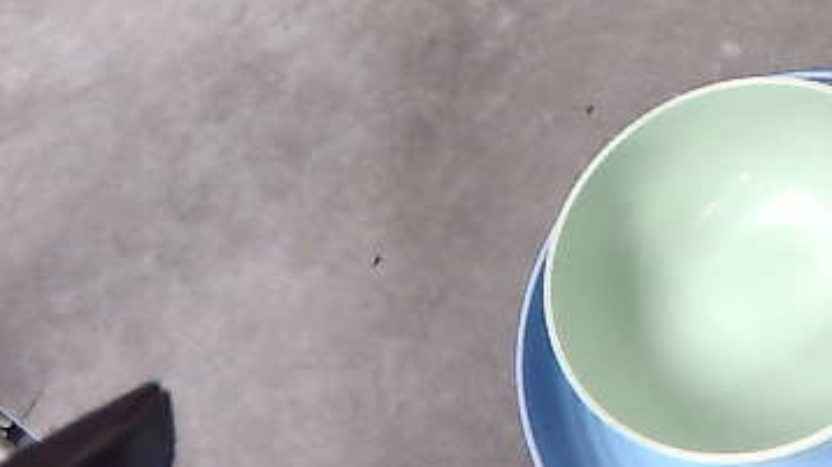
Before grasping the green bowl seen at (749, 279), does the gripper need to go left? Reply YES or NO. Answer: NO
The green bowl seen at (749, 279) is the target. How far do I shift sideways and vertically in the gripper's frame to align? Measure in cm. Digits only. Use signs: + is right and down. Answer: [7.4, 11.3]
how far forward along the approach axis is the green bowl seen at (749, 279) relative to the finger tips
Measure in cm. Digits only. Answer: 24.8
